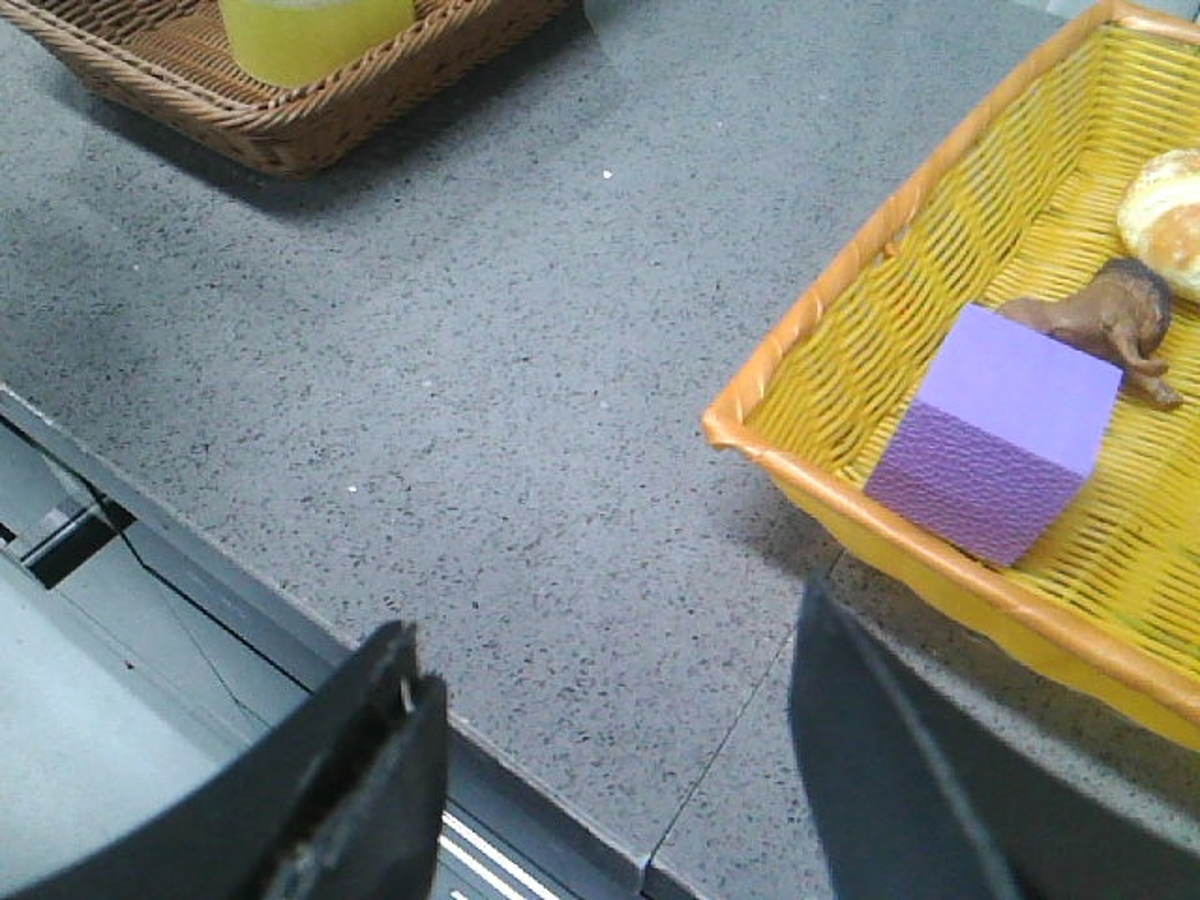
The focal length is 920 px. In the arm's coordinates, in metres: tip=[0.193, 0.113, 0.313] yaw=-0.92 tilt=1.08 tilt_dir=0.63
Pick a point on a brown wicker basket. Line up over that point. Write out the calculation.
Brown wicker basket: at (276, 132)
Where the gripper would land: below the picture
Error right in the picture ≈ -0.149 m
Error up in the picture ≈ 0.343 m
Picture right, in the arm's axes = (cos(yaw), sin(yaw)) = (cos(-0.92), sin(-0.92)) = (0.606, -0.796)
Picture up, in the arm's axes = (-sin(yaw), cos(yaw)) = (0.796, 0.606)
Move = error right × picture right + error up × picture up = -0.149 × (0.606, -0.796) + 0.343 × (0.796, 0.606) = (0.183, 0.326) m
New position = tip + move = (0.193, 0.113) + (0.183, 0.326) = (0.376, 0.439) m
Distance to move = √(0.183² + 0.326²) = 0.374 m
Already lined up (within 0.02 m)? 0.374 ≥ 0.02, so no
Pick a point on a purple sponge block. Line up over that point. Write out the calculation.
Purple sponge block: at (994, 449)
Where the gripper would land: below the picture
Error right in the picture ≈ 0.132 m
Error up in the picture ≈ 0.146 m
Picture right, in the arm's axes = (cos(yaw), sin(yaw)) = (cos(-0.92), sin(-0.92)) = (0.606, -0.796)
Picture up, in the arm's axes = (-sin(yaw), cos(yaw)) = (0.796, 0.606)
Move = error right × picture right + error up × picture up = 0.132 × (0.606, -0.796) + 0.146 × (0.796, 0.606) = (0.196, -0.017) m
New position = tip + move = (0.193, 0.113) + (0.196, -0.017) = (0.389, 0.096) m
Distance to move = √(0.196² + (-0.017)²) = 0.197 m
Already lined up (within 0.02 m)? 0.197 ≥ 0.02, so no
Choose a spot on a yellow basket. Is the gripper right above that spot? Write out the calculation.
Yellow basket: at (1005, 214)
Where the gripper would land: below the picture
Error right in the picture ≈ 0.203 m
Error up in the picture ≈ 0.328 m
Picture right, in the arm's axes = (cos(yaw), sin(yaw)) = (cos(-0.92), sin(-0.92)) = (0.606, -0.796)
Picture up, in the arm's axes = (-sin(yaw), cos(yaw)) = (0.796, 0.606)
Move = error right × picture right + error up × picture up = 0.203 × (0.606, -0.796) + 0.328 × (0.796, 0.606) = (0.384, 0.037) m
New position = tip + move = (0.193, 0.113) + (0.384, 0.037) = (0.577, 0.150) m
Distance to move = √(0.384² + 0.037²) = 0.386 m
Lined up (within 0.02 m)? 0.386 ≥ 0.02, so no
